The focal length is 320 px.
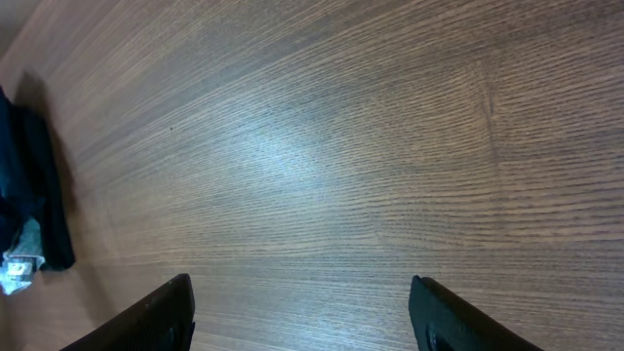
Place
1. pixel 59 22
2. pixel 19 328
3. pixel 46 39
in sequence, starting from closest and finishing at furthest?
1. pixel 59 22
2. pixel 46 39
3. pixel 19 328

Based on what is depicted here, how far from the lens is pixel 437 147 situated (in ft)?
0.606

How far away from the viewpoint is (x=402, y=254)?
0.205m

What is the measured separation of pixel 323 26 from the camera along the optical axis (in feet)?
0.698

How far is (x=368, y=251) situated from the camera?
217mm

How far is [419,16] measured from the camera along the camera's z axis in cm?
18.0

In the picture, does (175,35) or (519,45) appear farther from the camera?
(175,35)

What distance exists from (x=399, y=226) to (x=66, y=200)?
51.0cm

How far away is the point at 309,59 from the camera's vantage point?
222 millimetres

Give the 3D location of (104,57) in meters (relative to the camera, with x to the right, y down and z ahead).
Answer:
(-0.238, -0.137, 0.365)

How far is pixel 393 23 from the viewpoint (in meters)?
0.188

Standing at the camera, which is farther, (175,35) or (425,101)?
(175,35)

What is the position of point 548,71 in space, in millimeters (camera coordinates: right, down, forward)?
(117, -50, 153)

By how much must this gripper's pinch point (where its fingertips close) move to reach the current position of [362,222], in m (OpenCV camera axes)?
(0.037, -0.002, 0.122)

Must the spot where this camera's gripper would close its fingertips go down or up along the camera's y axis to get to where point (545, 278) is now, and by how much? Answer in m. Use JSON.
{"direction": "down", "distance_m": 0.020}

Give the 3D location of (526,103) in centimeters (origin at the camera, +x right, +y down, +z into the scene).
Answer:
(11.1, -3.6, 15.9)

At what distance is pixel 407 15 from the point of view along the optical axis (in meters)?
0.183

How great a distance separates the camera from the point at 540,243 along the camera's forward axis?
0.537ft

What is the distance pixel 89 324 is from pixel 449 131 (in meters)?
0.596

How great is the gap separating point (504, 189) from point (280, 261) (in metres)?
0.172

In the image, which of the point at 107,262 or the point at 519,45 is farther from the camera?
the point at 107,262

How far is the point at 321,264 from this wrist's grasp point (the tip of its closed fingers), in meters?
0.150

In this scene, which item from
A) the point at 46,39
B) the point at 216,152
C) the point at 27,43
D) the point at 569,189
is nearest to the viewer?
the point at 569,189

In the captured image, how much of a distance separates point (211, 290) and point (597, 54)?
33.5 centimetres

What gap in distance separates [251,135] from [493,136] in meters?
0.174

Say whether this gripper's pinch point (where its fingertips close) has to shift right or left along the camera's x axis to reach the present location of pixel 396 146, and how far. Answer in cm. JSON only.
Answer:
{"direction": "right", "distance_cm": 5.5}

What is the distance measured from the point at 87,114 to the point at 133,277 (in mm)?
218
